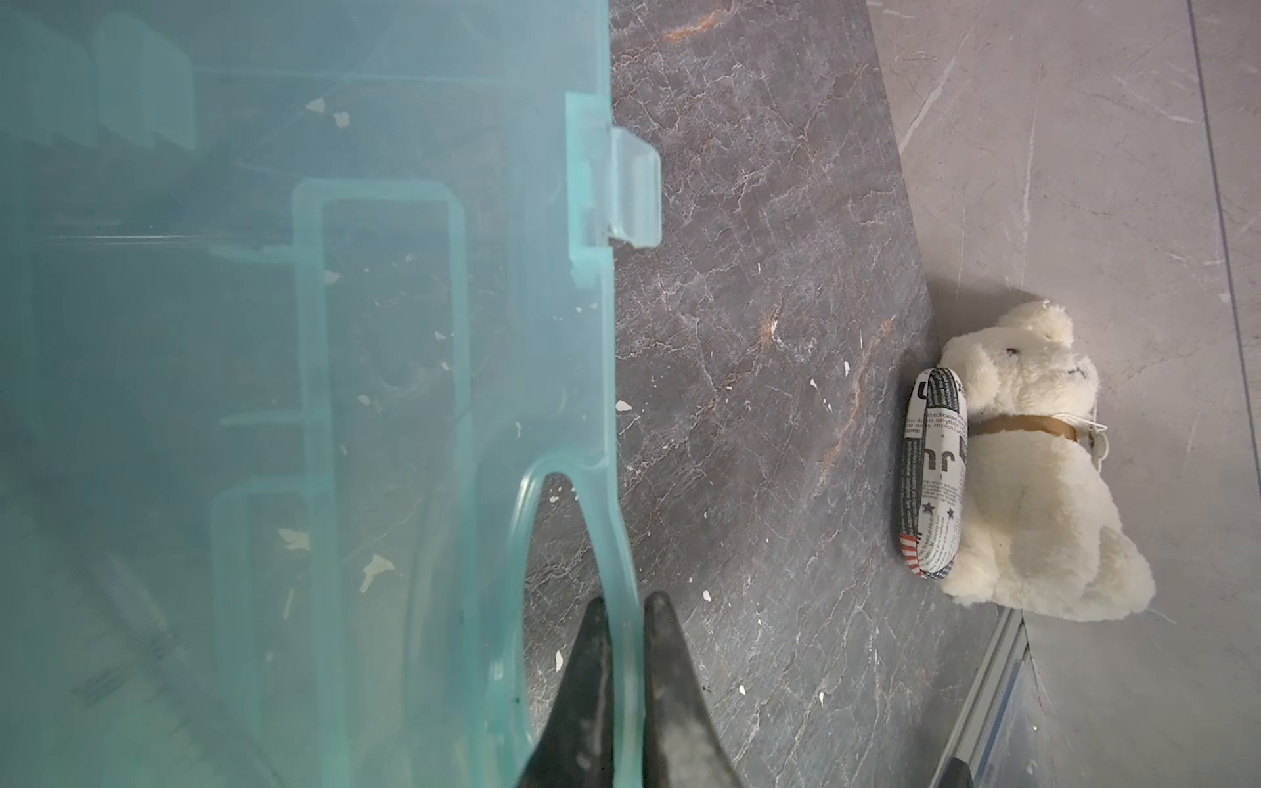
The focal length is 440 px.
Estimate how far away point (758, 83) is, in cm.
29.4
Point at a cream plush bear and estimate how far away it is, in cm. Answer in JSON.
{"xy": [1048, 556], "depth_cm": 32.8}
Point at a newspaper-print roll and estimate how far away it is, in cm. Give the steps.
Position in the image: (934, 438)
Edge pixels: (924, 576), (940, 368)
Span in pixels = sqrt((940 - 924)^2 + (576 - 368)^2) = 209 px
Real span ≈ 15.6 cm
Depth = focal length * real span / span in pixels = 440 * 15.6 / 209 = 32.8 cm
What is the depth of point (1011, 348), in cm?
39.1
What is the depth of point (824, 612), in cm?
28.8
